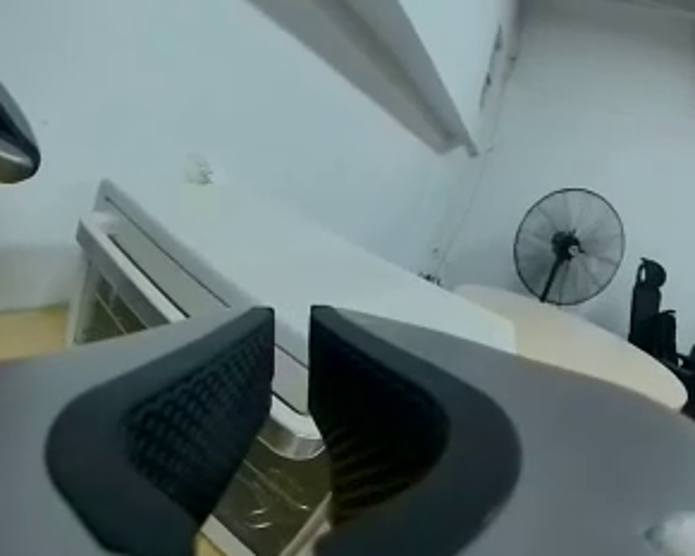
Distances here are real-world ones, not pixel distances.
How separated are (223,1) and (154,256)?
44.7 centimetres

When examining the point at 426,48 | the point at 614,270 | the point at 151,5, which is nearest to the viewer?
the point at 151,5

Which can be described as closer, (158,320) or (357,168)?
(158,320)

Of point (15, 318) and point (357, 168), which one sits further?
point (357, 168)

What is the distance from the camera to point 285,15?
567 millimetres

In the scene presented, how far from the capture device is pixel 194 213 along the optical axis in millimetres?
353

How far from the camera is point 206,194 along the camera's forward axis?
44.4 cm

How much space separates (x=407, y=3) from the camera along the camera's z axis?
2.110 feet

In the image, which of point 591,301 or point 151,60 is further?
point 591,301

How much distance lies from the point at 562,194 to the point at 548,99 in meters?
0.78

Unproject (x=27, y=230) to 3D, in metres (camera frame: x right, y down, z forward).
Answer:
(-0.426, -0.029, 0.385)

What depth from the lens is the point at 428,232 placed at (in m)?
2.57

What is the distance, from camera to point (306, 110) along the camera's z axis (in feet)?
2.59

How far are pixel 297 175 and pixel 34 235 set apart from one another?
2.035 feet

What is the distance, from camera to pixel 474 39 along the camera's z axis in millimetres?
1300

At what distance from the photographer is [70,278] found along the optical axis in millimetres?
484

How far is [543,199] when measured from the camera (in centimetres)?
236.5

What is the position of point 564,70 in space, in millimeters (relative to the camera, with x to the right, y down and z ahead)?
(1752, -1432, 2310)

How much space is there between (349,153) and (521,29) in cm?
247.0

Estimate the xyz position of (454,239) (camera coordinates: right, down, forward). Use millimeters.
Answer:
(821, -263, 2802)

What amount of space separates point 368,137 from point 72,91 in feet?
3.16

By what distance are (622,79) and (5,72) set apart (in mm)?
3338

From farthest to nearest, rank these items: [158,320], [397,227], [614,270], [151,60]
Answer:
1. [614,270]
2. [397,227]
3. [151,60]
4. [158,320]
